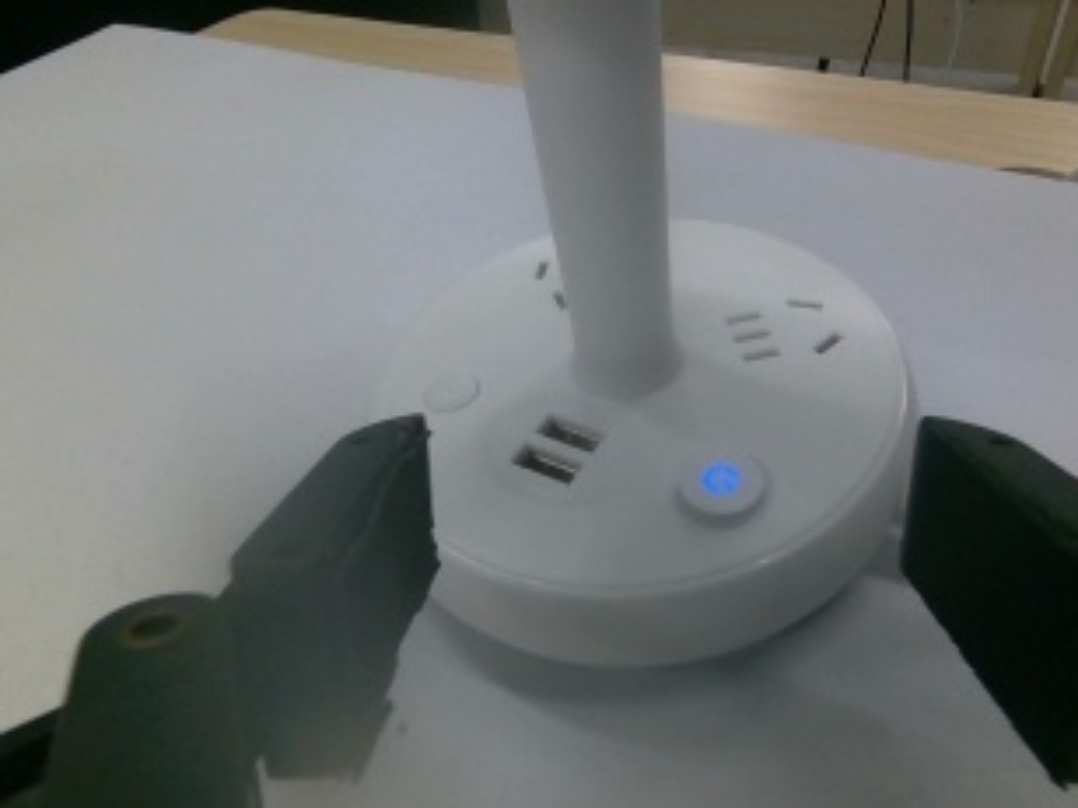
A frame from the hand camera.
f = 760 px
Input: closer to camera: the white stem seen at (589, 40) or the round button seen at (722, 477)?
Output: The white stem
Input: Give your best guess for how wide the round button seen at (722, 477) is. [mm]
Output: 15 millimeters
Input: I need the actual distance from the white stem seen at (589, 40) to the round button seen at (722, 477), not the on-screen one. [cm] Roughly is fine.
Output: 7 centimeters
